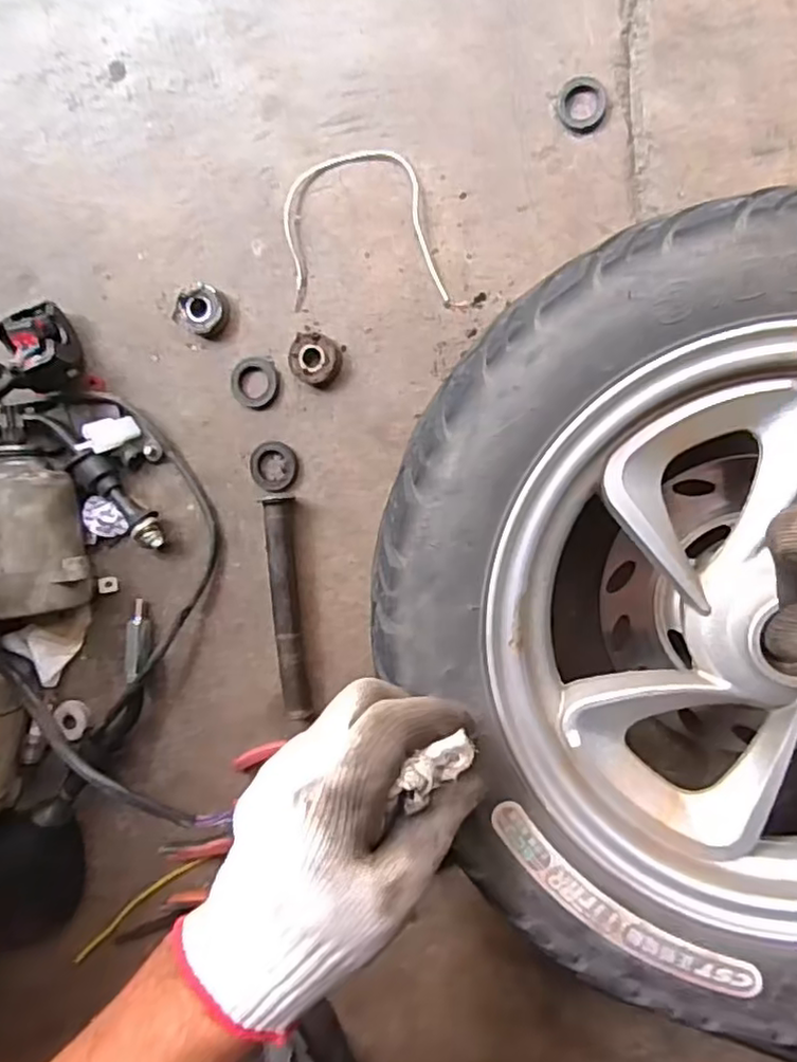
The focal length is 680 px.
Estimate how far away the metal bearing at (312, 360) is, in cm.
41.9
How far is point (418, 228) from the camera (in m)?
0.408
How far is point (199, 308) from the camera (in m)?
0.420
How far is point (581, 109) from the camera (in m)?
0.385
